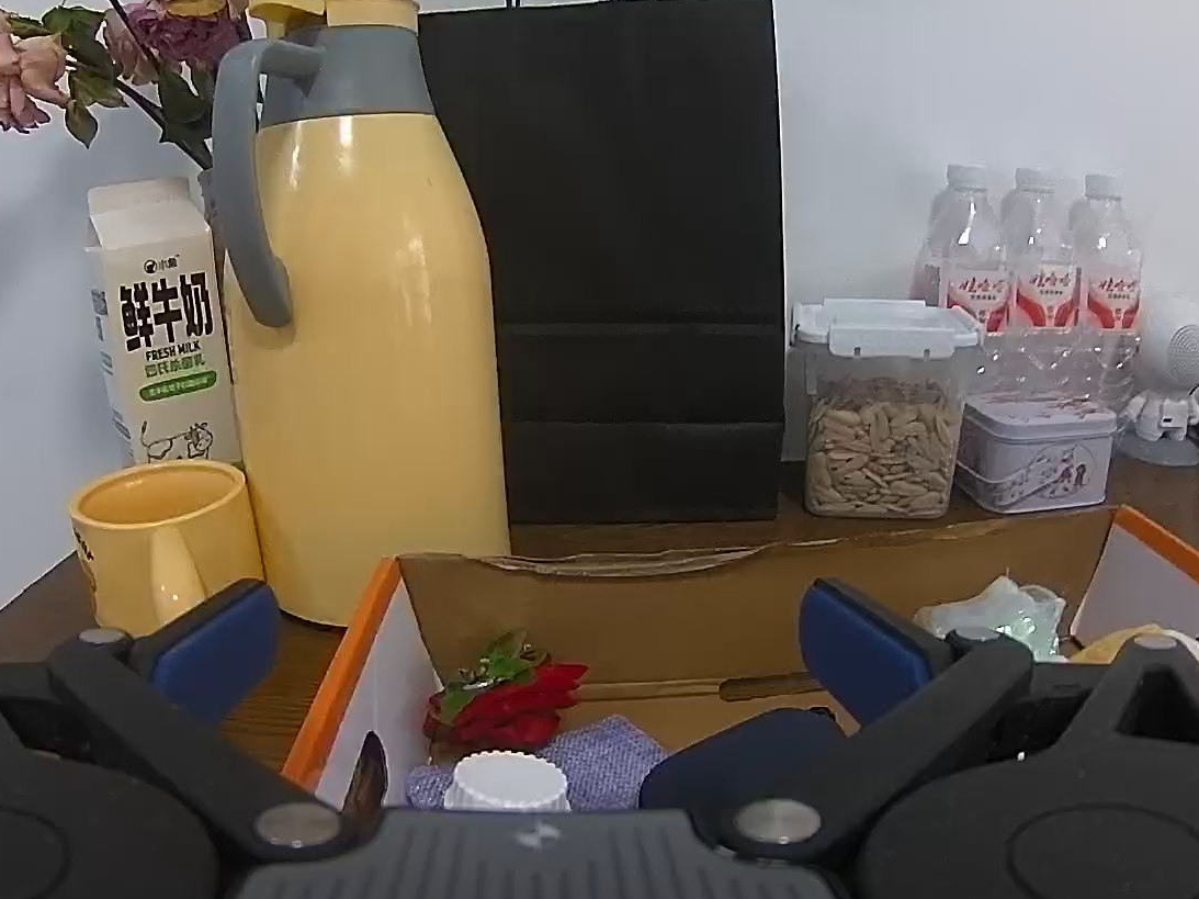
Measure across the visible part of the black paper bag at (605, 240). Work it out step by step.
True size ≈ 32.7 cm
Opposite edges: (595, 3), (618, 521)
Size in pixels = √((618 − 595)² + (521 − 3)²) = 519 px
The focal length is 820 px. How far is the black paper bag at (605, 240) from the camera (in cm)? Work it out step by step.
Depth = focal length × true size ÷ size in pixels = 820 × 32.7 ÷ 519 = 51.7 cm
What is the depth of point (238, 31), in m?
0.419
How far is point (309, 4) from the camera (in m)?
0.343
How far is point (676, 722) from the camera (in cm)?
31.2
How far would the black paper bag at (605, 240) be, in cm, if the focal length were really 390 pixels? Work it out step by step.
Depth = focal length × true size ÷ size in pixels = 390 × 32.7 ÷ 519 = 24.6 cm
